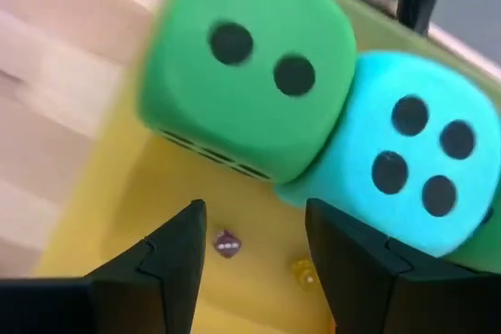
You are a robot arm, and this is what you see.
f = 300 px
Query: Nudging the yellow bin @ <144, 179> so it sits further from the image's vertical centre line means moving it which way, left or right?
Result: Left.
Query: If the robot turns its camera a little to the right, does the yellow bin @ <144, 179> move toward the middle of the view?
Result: No.
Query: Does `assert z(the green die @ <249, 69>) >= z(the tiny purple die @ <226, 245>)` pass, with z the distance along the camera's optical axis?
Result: No.
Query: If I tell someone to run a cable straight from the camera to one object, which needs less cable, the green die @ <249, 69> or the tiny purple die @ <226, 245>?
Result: The green die.
